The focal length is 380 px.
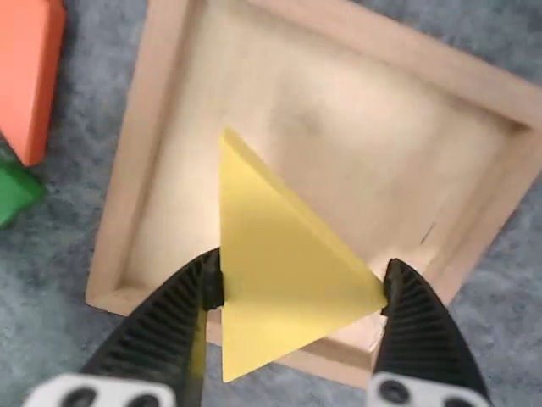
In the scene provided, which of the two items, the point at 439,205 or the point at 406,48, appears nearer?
the point at 406,48

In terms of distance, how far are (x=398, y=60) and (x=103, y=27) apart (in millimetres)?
86

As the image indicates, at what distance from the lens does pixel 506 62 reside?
0.371 ft

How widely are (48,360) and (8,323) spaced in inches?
0.91

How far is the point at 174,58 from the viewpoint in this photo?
0.11 m

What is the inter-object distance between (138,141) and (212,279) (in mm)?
48

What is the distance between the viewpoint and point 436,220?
0.13 m

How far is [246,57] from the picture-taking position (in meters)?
0.11

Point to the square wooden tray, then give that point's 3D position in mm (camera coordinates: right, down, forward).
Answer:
[151, 128], at (-38, -22, 114)

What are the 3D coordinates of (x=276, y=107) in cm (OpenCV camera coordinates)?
(-0.1, -3.0, 11.8)

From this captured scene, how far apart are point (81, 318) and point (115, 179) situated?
2.69 inches

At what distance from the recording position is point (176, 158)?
12.5cm

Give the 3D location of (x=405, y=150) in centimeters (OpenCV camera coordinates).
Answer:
(4.0, -1.7, 12.2)

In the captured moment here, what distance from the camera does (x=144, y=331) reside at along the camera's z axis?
8.6 centimetres

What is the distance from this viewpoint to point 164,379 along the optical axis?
76 mm

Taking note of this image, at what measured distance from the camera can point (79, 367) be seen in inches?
6.46

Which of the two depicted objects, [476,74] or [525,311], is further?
[525,311]

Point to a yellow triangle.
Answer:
(276, 289)
